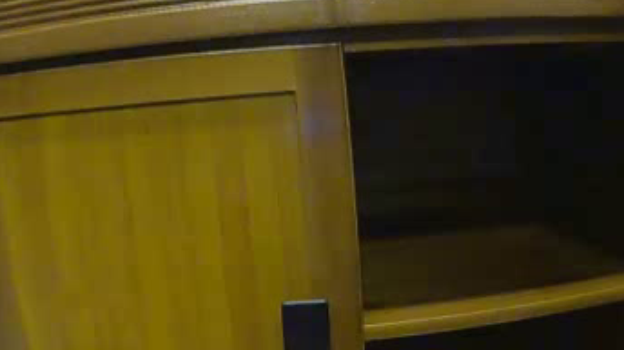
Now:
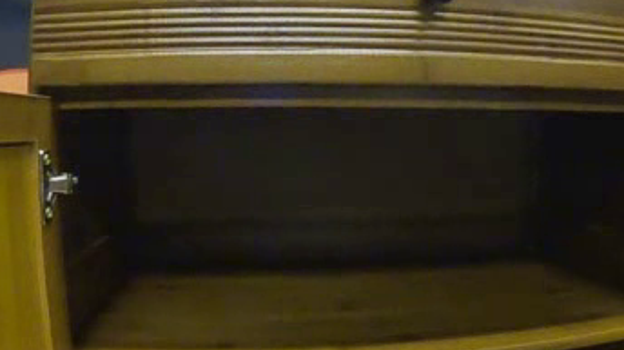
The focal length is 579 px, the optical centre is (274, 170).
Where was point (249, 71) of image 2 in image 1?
[151, 32]
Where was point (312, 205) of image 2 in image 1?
hidden
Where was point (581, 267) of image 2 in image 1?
[578, 227]
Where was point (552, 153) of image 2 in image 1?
[540, 107]
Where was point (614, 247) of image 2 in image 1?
[607, 202]
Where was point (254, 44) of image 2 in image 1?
[156, 4]
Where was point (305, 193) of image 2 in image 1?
hidden
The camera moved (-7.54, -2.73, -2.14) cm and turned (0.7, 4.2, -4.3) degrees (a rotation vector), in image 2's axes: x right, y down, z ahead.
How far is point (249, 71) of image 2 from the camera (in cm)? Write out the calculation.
Match in image 1: (151, 32)
Lens distortion: too large to triangulate
Estimated depth ≈ 35.1 cm
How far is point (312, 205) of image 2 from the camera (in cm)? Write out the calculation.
Match in image 1: hidden, so can't triangulate
Estimated depth ≈ 68.0 cm
